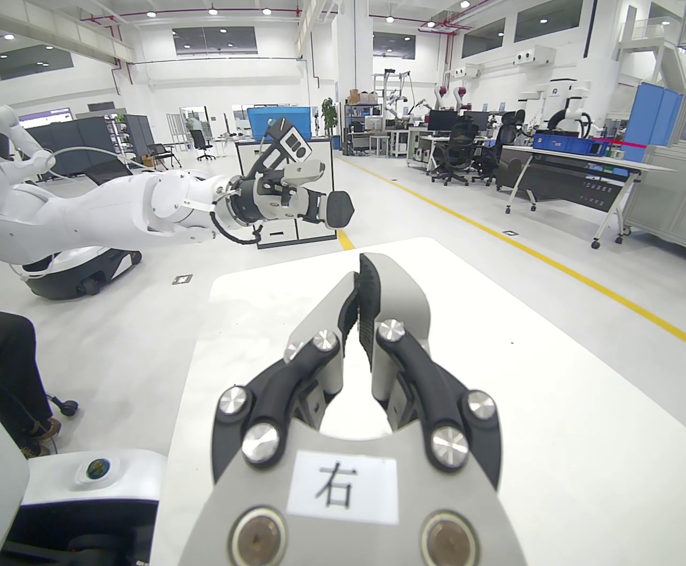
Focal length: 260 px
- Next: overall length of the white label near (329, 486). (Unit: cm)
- Around 2.4 cm long.
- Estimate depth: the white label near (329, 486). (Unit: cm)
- Depth: 5.6 cm.
